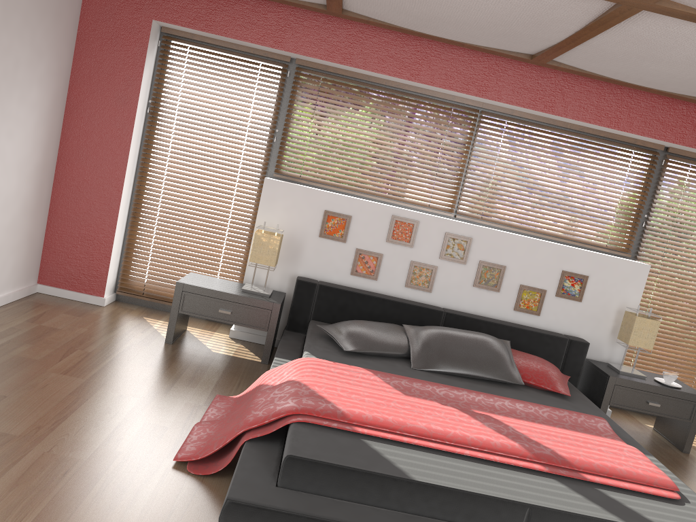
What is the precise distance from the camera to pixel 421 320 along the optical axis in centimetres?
428

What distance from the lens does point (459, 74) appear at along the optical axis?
4.33 meters

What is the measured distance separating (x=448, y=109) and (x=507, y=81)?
46 centimetres

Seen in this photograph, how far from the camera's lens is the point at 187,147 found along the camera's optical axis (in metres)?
4.53

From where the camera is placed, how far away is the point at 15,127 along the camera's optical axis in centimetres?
372

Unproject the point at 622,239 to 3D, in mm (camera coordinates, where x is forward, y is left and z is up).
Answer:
(4702, -2139, 167)

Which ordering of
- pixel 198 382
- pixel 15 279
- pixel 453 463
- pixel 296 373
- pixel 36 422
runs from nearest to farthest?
pixel 453 463 → pixel 36 422 → pixel 296 373 → pixel 198 382 → pixel 15 279

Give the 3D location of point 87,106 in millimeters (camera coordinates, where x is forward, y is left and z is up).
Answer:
(4310, 1864, 1106)

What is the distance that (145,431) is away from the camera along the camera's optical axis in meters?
2.76

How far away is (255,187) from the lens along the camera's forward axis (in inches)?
183

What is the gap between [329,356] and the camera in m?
3.47

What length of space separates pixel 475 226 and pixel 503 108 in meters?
0.94

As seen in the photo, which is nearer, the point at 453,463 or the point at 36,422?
the point at 453,463

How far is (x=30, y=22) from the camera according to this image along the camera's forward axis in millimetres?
3634

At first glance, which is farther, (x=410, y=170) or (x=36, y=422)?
(x=410, y=170)

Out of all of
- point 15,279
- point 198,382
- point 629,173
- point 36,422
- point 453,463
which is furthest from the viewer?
point 629,173

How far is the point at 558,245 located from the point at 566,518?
2.54 m

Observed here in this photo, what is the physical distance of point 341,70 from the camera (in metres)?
4.46

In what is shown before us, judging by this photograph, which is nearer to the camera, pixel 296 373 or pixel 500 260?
pixel 296 373

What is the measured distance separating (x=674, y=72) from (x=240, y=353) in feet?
10.5

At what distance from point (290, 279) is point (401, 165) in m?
1.21

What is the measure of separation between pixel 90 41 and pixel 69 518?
3.40 m

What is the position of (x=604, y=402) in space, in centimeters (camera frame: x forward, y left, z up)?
(411, -175, -96)
